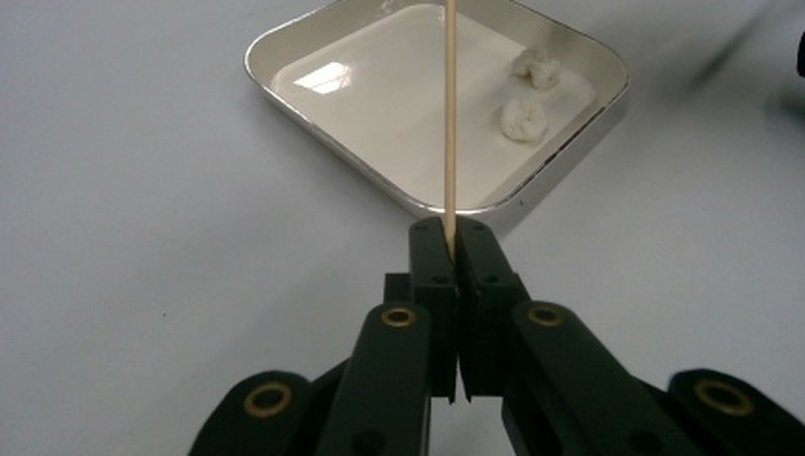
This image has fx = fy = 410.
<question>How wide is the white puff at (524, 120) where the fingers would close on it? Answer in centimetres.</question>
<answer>The white puff at (524, 120): about 2.1 cm.</answer>
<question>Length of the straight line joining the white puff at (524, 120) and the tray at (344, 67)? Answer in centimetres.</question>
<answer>Straight line: 10.0 cm.</answer>
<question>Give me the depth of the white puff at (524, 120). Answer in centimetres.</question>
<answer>Depth: 19.1 cm.</answer>
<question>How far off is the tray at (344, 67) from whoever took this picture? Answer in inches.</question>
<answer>Depth: 8.7 in.</answer>
